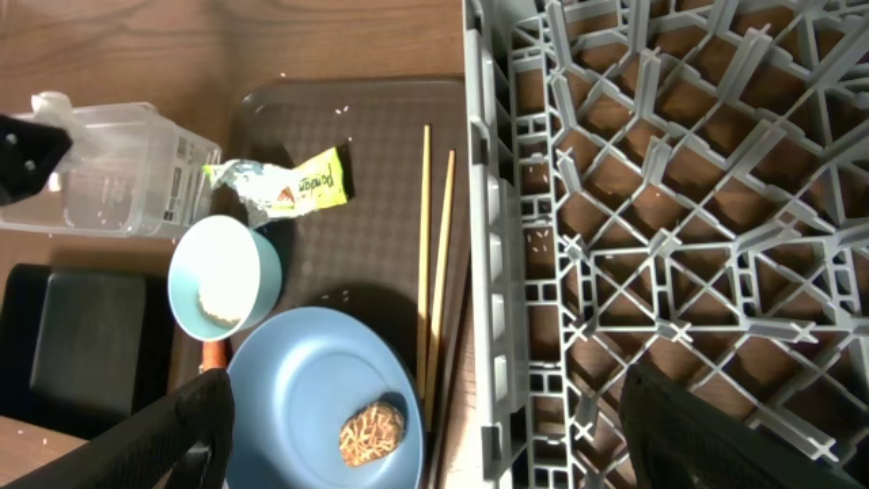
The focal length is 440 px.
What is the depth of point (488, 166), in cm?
29.5
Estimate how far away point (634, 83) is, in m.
0.338
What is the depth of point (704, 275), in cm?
30.0
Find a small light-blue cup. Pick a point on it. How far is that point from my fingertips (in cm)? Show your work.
Where the fingertips would meet: at (429, 404), depth ~ 9.5 cm
Small light-blue cup: at (219, 243), depth ~ 44.7 cm
Forward = object depth - fingertip depth = 44.7 - 9.5 = 35.2 cm
Right of the fingertips ~ -21.5 cm
Down from the fingertips ~ -3.3 cm
Distance = sqrt(forward**2 + right**2 + down**2) = sqrt(35.2**2 + (-21.5)**2 + (-3.3)**2) = 41.4 cm
